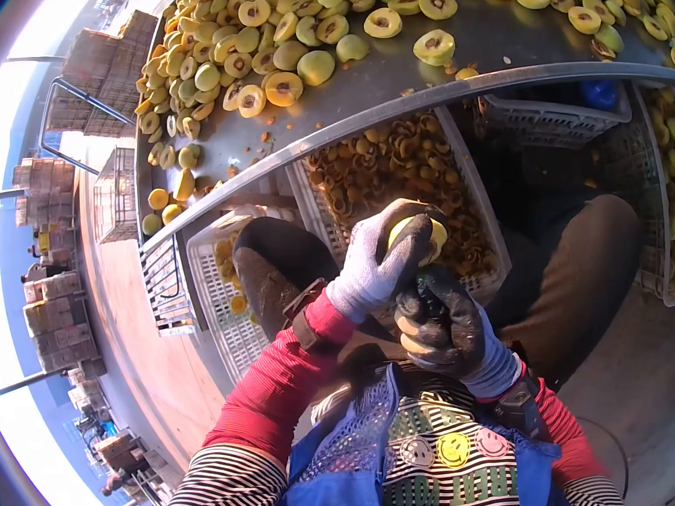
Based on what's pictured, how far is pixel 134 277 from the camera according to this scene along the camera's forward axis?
64.26 inches

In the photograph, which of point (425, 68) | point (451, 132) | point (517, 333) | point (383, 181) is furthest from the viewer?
point (383, 181)

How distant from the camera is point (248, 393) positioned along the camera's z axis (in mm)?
271

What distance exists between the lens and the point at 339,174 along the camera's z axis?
1.944ft

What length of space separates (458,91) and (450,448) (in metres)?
0.374

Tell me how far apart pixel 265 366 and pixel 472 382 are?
0.231m

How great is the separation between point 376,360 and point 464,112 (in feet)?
2.254

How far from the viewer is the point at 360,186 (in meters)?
0.602

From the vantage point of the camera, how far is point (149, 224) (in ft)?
1.874

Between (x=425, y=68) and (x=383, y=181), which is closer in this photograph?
(x=425, y=68)

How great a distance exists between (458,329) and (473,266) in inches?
16.34

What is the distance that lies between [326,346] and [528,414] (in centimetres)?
22.5

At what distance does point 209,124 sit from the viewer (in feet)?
1.655

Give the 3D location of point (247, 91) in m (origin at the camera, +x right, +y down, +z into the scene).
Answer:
(-0.168, -0.288, 0.395)

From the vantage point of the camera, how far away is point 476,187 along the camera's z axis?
0.403 m

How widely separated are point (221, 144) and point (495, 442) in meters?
0.632

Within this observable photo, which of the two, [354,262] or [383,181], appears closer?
[354,262]

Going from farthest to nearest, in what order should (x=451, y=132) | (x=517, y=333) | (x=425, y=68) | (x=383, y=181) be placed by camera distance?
(x=383, y=181)
(x=451, y=132)
(x=425, y=68)
(x=517, y=333)

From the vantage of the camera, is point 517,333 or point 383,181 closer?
point 517,333

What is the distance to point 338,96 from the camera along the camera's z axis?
36.4cm

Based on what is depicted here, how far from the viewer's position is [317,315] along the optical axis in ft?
0.911

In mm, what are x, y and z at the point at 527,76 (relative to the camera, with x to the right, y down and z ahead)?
(215, -210, 199)

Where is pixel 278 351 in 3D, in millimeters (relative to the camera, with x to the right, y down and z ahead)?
(-67, 111, 282)
